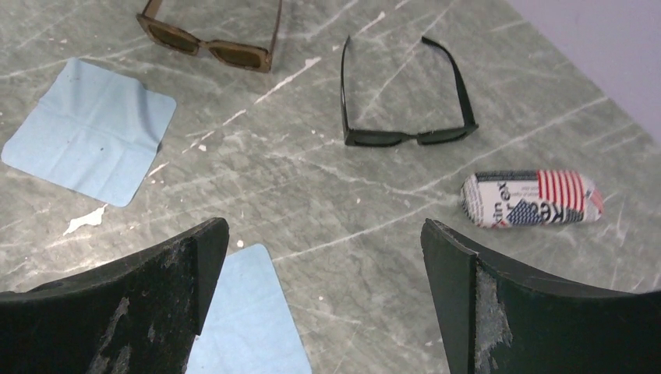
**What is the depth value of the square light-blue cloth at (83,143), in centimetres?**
35.1 centimetres

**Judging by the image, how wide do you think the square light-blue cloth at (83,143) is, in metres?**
0.137 metres

